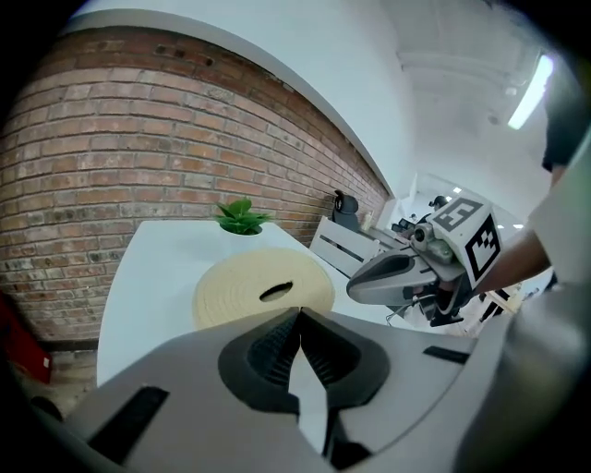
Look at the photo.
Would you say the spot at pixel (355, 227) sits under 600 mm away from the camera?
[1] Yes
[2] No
[2]
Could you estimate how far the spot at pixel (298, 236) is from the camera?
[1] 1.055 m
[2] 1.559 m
[1]
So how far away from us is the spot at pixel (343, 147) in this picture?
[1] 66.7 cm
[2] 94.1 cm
[2]
